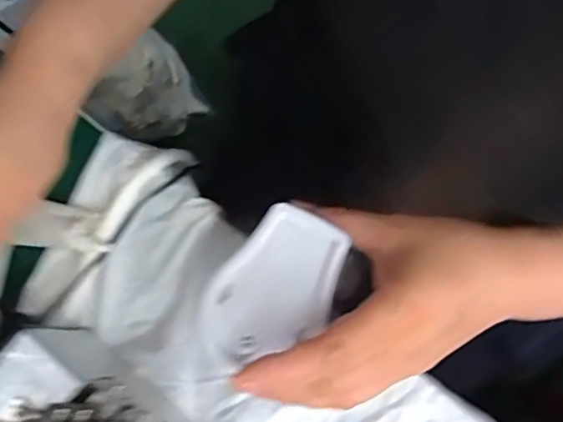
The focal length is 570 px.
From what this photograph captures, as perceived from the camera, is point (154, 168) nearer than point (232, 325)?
No

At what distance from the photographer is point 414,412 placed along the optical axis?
0.32m

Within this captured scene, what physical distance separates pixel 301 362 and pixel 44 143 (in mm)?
180

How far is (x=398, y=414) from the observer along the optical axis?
321mm

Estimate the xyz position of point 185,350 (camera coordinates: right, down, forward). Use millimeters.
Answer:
(-57, 83, 335)

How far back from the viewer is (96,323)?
342 mm

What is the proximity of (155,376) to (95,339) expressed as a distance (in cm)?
4.4

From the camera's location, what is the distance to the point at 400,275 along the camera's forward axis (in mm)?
278

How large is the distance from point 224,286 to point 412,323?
0.318 ft

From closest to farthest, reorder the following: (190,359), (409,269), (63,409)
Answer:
1. (63,409)
2. (409,269)
3. (190,359)

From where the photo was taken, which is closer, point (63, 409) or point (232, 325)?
point (63, 409)

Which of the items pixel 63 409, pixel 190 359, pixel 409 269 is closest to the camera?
pixel 63 409

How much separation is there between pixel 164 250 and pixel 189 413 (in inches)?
3.82

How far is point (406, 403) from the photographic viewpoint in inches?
12.76

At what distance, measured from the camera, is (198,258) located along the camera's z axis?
34.7cm

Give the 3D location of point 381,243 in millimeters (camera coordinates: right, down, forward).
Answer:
(52, 17, 295)

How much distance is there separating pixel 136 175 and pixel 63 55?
83 millimetres

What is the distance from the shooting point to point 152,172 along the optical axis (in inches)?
14.31

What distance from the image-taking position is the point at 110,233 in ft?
1.14

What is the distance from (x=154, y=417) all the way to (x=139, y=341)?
0.04m

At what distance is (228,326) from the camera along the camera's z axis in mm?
293

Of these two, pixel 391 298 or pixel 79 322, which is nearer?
pixel 391 298

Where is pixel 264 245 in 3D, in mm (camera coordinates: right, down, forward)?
(-9, 18, 301)
